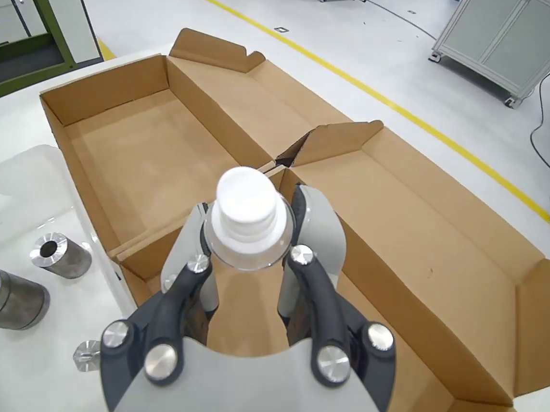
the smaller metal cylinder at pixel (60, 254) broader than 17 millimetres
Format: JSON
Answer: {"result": true}
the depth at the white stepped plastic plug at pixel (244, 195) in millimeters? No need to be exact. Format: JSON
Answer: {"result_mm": 84}
